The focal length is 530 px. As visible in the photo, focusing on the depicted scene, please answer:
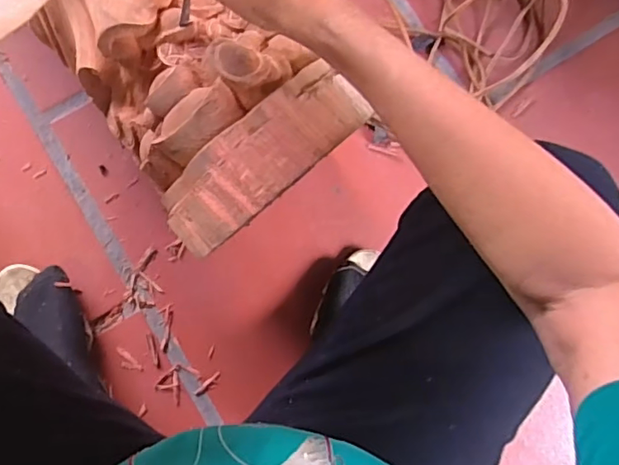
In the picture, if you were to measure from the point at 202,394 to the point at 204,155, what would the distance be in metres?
0.38

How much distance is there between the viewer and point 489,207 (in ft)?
1.05

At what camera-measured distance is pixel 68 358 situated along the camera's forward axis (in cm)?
59.3

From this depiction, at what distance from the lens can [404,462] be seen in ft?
1.44

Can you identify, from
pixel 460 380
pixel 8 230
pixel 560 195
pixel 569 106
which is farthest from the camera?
pixel 569 106

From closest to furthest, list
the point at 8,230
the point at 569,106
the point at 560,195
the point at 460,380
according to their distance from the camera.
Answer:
the point at 560,195, the point at 460,380, the point at 8,230, the point at 569,106

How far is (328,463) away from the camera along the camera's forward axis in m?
0.31

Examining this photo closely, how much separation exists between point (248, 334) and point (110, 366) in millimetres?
176

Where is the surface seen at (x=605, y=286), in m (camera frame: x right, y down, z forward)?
(0.148, 0.026, 0.301)

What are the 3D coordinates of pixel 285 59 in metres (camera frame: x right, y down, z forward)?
(-0.020, -0.143, 0.431)

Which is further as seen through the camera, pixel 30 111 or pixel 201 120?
pixel 30 111

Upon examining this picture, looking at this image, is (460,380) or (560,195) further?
(460,380)

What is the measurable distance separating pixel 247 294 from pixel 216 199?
0.30 metres

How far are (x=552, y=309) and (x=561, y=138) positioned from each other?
0.56 meters

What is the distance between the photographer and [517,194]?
31.3 cm

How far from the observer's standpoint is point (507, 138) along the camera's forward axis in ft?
1.03

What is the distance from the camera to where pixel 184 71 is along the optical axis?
1.355ft

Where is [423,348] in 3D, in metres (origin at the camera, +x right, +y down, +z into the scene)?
(0.078, 0.080, 0.406)

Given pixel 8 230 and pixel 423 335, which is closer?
pixel 423 335

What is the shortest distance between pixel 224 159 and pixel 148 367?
14.35 inches

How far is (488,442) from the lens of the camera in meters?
0.44

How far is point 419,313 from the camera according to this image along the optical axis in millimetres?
401

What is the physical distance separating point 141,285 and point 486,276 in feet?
1.46
